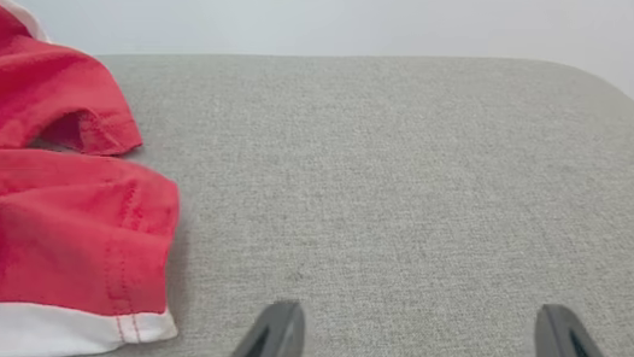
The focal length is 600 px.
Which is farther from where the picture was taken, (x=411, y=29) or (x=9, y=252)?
(x=411, y=29)

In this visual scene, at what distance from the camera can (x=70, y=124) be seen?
29.8 centimetres

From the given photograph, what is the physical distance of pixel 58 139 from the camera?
0.977 feet

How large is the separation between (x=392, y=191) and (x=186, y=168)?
9.6 cm

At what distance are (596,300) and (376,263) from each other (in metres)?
0.090

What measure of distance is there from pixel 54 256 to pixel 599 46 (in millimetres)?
722

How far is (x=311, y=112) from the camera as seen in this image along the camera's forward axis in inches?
13.86

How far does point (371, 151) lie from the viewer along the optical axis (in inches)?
12.22

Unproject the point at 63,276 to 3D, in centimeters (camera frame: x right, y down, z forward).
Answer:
(-7.8, 3.1, 19.7)

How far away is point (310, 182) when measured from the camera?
0.928ft

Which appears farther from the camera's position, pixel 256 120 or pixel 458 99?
pixel 458 99

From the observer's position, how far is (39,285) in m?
0.200

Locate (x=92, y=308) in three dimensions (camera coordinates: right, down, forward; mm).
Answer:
(-69, 40, 194)

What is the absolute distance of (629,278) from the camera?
0.229m

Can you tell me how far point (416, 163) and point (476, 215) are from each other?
5.1 centimetres

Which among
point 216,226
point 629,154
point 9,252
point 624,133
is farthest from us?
point 624,133

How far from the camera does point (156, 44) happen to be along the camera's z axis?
71.2 cm

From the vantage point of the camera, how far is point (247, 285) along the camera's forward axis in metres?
0.225

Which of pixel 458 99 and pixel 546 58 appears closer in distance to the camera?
pixel 458 99

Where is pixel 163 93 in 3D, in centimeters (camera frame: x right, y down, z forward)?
(-8.8, -4.9, 37.3)

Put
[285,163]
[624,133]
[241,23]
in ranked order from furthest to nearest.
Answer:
[241,23] → [624,133] → [285,163]

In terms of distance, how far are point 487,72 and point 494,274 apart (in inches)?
9.95

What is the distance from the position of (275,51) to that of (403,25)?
0.152 metres
